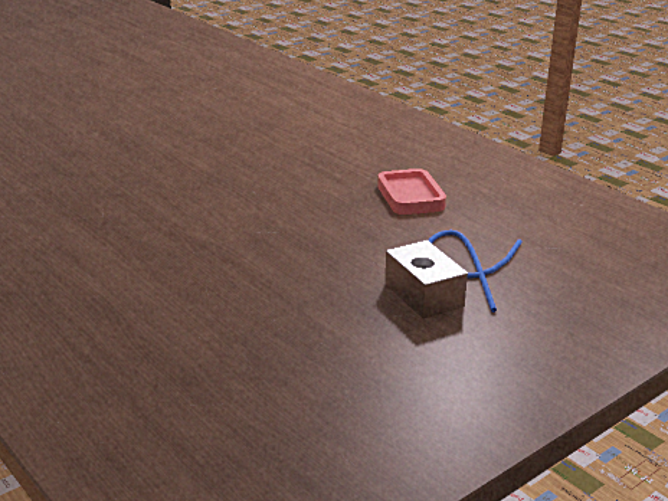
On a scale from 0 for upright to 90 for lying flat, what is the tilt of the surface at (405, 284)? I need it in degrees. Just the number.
0

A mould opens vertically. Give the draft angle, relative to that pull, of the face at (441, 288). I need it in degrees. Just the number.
1

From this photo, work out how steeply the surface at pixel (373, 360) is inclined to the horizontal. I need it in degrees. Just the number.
0

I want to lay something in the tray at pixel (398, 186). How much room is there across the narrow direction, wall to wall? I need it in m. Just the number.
0.052

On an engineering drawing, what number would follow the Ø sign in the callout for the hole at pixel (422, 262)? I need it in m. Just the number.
0.025

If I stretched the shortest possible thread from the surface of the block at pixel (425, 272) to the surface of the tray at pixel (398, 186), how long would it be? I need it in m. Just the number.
0.140

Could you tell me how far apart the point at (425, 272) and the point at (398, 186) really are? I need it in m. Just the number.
0.275

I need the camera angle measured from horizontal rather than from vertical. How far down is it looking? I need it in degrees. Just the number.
29

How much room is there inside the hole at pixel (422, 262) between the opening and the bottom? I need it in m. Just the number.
0.010

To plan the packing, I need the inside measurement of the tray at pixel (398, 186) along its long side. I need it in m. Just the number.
0.080

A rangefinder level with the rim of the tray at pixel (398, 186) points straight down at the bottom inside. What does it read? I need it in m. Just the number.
0.009

